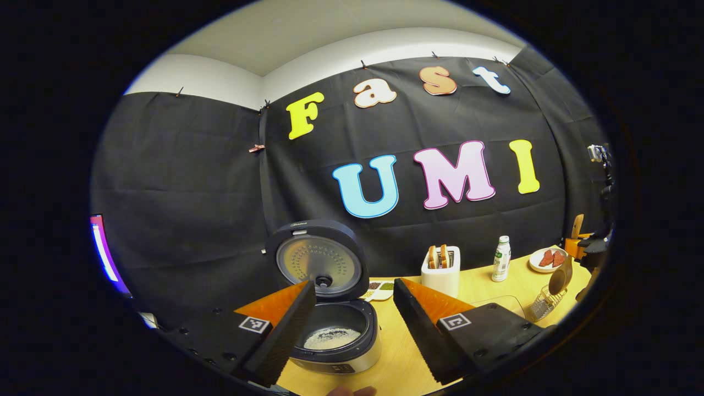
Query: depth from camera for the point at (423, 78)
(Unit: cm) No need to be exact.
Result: 70cm, roughly.
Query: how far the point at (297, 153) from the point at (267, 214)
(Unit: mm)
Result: The distance is about 481mm.
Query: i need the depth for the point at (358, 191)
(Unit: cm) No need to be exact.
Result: Approximately 88cm.
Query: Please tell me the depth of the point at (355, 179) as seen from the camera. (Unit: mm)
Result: I'd say 884mm.
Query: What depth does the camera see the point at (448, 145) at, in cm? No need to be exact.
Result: It's roughly 71cm from the lens.
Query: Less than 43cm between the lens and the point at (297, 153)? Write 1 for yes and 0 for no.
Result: 0
